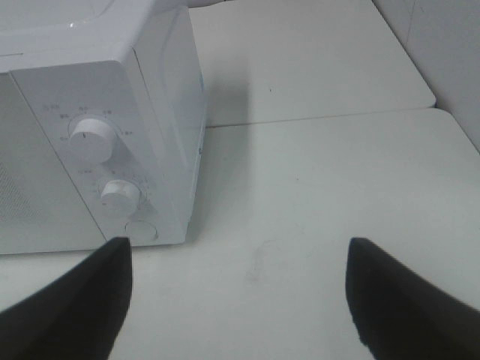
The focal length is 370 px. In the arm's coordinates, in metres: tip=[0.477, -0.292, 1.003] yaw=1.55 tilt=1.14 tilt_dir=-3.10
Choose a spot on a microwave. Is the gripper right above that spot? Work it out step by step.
Microwave: at (97, 149)
Where the gripper would land: below the image
Gap right in the image: about -0.135 m
Gap up in the image: about 0.180 m
Image right, in the arm's axes = (cos(yaw), sin(yaw)) = (cos(1.55), sin(1.55)) = (0.021, 1.000)
Image up, in the arm's axes = (-sin(yaw), cos(yaw)) = (-1.000, 0.021)
Move = gap right * image right + gap up * image up = -0.135 * (0.021, 1.000) + 0.180 * (-1.000, 0.021) = (-0.183, -0.131) m
New position = tip + move = (0.477, -0.292) + (-0.183, -0.131) = (0.294, -0.423) m
Distance to move = sqrt((-0.183)^2 + (-0.131)^2) = 0.225 m
Lined up (within 0.02 m)? 0.225 >= 0.02, so no
